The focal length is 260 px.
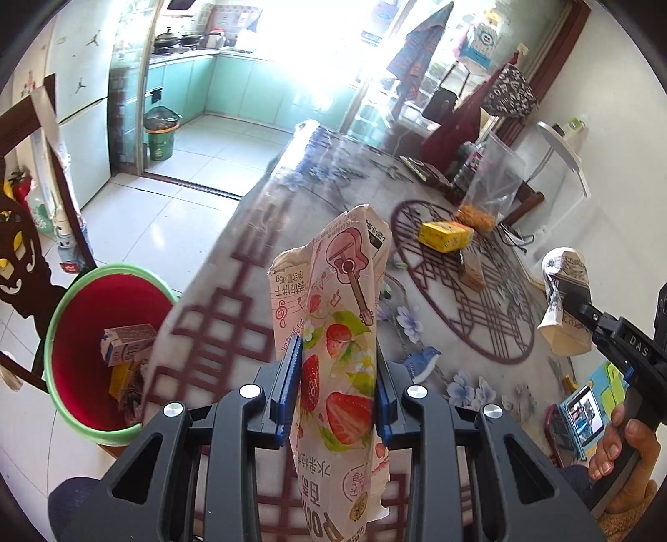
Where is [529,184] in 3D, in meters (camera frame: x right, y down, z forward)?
(0.820, -0.406, 0.785)

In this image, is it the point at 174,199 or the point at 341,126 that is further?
the point at 174,199

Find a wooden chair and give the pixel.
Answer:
[25, 234]

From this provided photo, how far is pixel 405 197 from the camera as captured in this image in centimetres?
56.4

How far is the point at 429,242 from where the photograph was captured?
1.434ft

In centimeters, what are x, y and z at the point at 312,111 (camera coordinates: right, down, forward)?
(-21.6, -171.7, 219.2)

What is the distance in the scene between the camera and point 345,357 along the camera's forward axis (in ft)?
0.287

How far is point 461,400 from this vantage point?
278mm

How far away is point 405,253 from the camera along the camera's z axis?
0.420 m

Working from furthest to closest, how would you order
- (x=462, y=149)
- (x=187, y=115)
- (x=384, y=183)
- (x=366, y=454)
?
1. (x=187, y=115)
2. (x=462, y=149)
3. (x=384, y=183)
4. (x=366, y=454)

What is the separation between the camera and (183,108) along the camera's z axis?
1678mm

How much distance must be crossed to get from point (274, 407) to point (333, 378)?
0.080 feet

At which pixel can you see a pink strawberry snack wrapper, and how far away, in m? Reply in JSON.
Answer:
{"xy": [334, 317], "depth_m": 0.095}

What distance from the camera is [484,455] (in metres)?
0.051

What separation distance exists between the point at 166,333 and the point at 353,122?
1.244 meters

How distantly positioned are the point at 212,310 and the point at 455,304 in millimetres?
358

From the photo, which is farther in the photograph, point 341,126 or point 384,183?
point 341,126

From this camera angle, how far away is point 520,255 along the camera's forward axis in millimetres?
681

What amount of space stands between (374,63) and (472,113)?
1.639 feet
